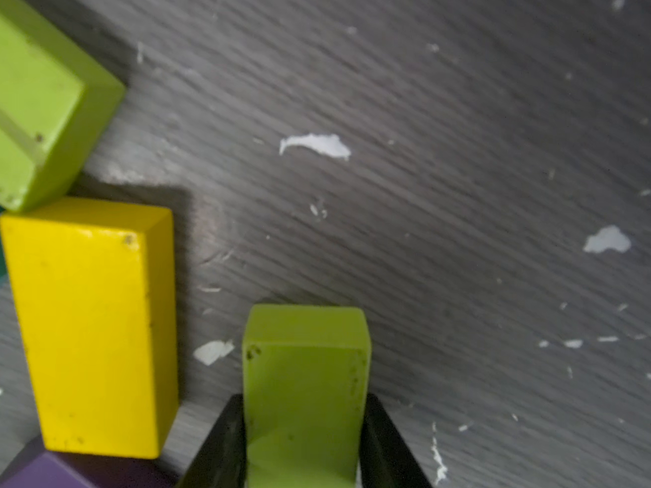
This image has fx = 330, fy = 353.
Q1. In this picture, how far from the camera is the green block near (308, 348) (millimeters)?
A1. Approximately 76mm.

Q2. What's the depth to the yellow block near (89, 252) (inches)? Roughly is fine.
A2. Approximately 3in.

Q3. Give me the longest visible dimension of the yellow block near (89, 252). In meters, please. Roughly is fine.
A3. Approximately 0.06m.

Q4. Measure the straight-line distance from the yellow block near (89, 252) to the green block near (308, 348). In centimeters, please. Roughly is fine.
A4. Approximately 5cm.

